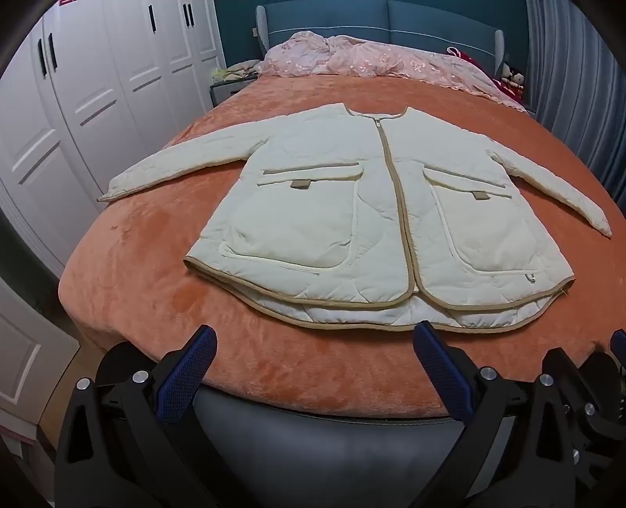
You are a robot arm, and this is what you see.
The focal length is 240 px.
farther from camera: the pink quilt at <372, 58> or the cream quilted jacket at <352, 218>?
The pink quilt.
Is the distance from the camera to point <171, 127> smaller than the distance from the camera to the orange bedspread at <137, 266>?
No.
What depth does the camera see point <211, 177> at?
41.3cm.
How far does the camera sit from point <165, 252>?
30.5cm.
